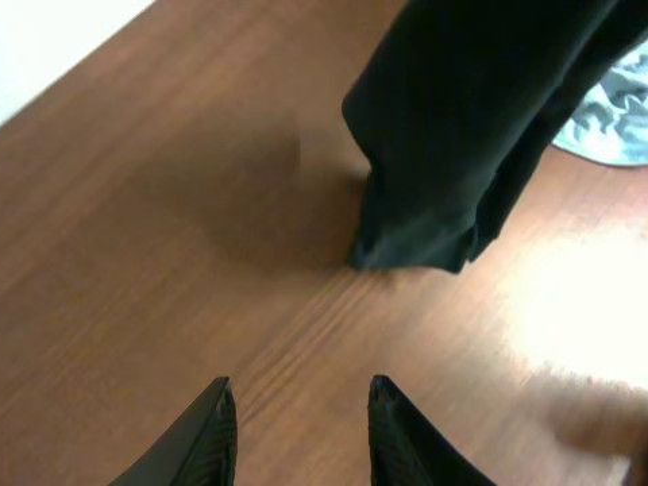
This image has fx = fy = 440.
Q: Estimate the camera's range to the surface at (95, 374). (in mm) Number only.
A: 405
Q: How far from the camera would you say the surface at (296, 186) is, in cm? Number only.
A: 47.6
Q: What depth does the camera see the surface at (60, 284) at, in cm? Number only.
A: 42.4
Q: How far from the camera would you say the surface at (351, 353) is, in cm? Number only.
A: 43.3
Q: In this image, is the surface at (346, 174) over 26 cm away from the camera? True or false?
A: True.
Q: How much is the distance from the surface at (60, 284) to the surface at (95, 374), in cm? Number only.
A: 9.8
